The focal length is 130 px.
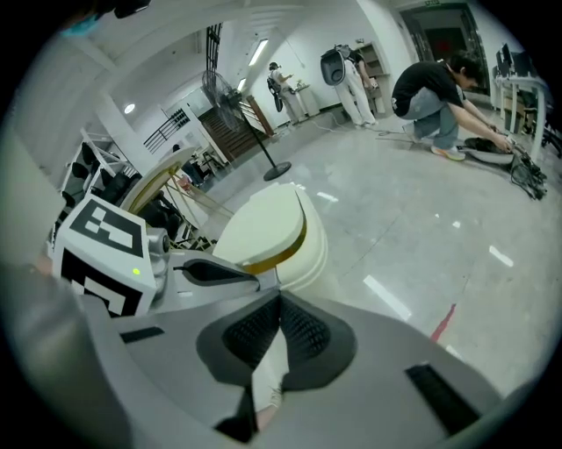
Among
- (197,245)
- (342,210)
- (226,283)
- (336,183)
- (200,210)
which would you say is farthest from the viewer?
(200,210)

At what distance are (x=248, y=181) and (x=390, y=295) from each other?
79.63 inches

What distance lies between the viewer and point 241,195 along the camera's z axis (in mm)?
1710

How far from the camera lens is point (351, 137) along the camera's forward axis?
4.611 feet

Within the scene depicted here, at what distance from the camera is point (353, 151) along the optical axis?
114.0 centimetres

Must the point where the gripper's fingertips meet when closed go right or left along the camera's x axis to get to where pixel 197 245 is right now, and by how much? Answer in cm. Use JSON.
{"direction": "left", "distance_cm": 85.0}

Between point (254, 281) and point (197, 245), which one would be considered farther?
point (197, 245)

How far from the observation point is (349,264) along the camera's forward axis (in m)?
0.507

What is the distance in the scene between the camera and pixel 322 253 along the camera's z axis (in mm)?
195

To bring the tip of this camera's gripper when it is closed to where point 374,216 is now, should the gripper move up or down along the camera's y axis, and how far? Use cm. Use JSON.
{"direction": "up", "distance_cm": 10.3}

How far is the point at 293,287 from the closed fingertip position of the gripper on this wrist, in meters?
0.075

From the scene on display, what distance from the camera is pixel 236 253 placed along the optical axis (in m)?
0.237

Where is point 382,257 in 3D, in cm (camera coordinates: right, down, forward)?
(39.8, 12.6, 45.2)

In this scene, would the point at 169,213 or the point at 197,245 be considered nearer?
the point at 169,213

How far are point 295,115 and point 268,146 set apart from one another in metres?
1.690

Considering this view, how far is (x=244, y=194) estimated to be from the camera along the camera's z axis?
171.2 cm

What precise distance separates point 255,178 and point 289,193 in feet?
5.935

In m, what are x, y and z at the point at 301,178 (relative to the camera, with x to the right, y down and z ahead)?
(0.180, -0.465, 1.242)

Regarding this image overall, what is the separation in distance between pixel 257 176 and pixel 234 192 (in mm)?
434

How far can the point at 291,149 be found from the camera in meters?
1.970

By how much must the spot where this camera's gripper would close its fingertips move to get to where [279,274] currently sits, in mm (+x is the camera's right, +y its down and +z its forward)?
(2, 12, 68)

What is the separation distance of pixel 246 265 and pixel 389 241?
1.894ft

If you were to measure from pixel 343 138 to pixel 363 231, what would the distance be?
1578 millimetres

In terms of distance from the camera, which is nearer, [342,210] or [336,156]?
[342,210]

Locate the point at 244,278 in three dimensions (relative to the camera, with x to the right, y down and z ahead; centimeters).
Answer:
(-4.9, 6.7, 15.9)

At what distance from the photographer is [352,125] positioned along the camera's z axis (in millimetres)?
1725

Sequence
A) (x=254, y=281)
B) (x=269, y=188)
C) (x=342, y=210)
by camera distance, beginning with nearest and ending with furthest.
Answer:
1. (x=254, y=281)
2. (x=269, y=188)
3. (x=342, y=210)
